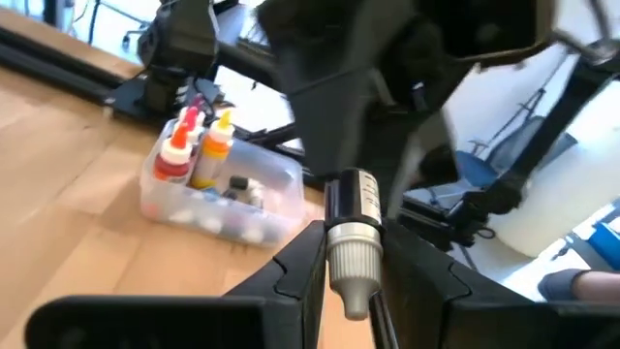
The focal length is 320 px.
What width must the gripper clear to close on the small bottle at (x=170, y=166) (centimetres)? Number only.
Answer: 2.9
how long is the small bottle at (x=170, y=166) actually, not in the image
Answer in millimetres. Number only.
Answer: 50
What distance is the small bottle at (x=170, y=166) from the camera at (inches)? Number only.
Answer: 12.4
